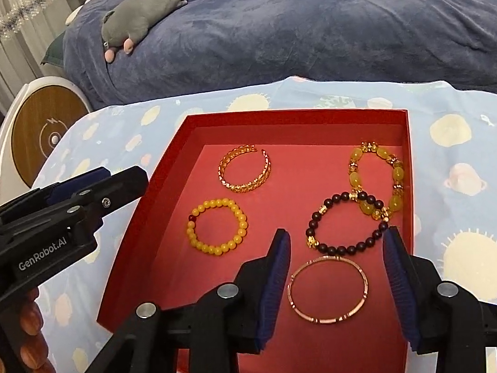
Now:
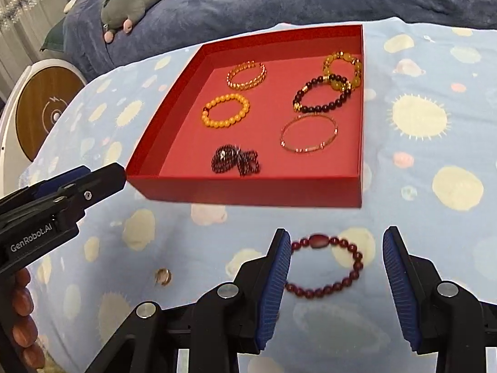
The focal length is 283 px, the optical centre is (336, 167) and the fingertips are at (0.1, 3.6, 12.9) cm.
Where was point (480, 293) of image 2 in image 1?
out of view
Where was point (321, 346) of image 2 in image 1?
out of view
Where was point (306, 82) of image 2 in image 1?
[325, 199]
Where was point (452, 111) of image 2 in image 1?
out of view
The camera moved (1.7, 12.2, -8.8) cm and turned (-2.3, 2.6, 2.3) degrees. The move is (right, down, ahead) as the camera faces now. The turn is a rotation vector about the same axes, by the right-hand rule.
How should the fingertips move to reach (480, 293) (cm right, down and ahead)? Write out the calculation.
Match in image 1: out of view, so can't triangulate
Depth by eye ≈ 18.0 cm
Right of the camera ≈ 11.0 cm
Down from the camera ≈ 9.6 cm
From the fingertips = (right, down, depth) - fingertips = (11.0, 9.6, 18.0) - (0.1, 3.6, 12.9) = (10.9, 6.0, 5.1) cm
If I closed now, would that point be between the fingertips? no
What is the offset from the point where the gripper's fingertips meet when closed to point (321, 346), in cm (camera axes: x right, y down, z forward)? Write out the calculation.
Match in image 1: out of view, so can't triangulate
Depth by eye ≈ 17.5 cm
Right of the camera ≈ -1.1 cm
Down from the camera ≈ 12.9 cm
From the fingertips = (right, down, depth) - fingertips = (-1.1, 12.9, 17.5) - (0.1, 3.6, 12.9) = (-1.2, 9.3, 4.6) cm
If I closed now, would that point be between the fingertips? no
